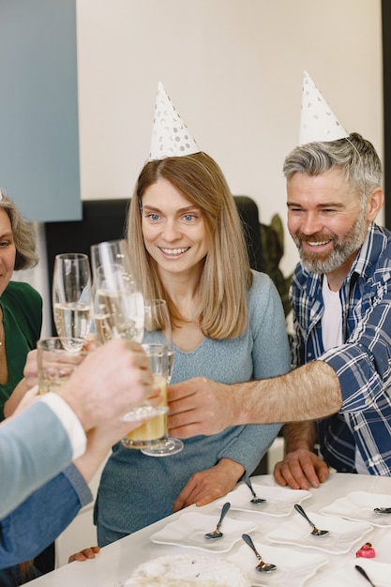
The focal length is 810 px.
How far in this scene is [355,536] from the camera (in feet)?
4.95

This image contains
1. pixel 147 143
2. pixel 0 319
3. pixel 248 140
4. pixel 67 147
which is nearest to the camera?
pixel 0 319

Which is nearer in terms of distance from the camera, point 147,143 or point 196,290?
point 196,290

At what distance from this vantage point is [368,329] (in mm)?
1957

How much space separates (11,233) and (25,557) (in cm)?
110

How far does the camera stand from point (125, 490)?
1.96 metres

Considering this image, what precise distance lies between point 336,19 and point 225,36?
0.95m

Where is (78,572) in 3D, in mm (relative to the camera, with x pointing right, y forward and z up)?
(-203, 1399, -484)

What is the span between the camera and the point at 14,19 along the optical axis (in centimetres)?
263

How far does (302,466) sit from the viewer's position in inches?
75.1

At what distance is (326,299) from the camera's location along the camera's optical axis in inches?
88.7

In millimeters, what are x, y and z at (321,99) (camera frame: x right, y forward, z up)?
(366, 2348, 564)

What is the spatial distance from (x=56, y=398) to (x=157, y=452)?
440 millimetres

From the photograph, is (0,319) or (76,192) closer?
(0,319)

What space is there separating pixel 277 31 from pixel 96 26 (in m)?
1.26

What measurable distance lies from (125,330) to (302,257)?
1129 millimetres

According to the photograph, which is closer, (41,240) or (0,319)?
(0,319)

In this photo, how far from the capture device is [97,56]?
3209 millimetres

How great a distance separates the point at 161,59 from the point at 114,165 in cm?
55

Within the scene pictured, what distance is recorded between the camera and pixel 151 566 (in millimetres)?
1314

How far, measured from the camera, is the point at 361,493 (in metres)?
1.72

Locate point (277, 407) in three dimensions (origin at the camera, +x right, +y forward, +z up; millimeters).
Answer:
(179, 1773, -251)

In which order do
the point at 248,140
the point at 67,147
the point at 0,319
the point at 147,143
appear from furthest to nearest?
the point at 248,140
the point at 147,143
the point at 67,147
the point at 0,319
